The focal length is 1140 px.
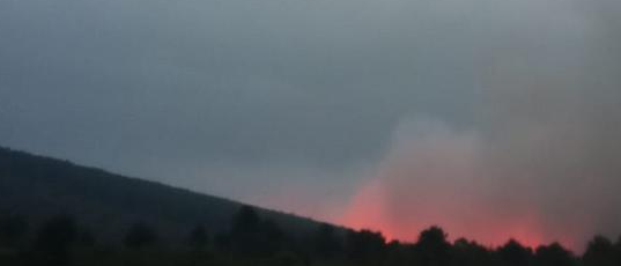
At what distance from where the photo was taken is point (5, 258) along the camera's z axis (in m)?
64.5

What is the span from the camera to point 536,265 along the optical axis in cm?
7366

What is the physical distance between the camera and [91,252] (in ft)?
232

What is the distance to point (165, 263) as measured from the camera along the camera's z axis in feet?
203

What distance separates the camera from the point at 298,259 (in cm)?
7761

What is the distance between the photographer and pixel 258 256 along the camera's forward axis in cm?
8152
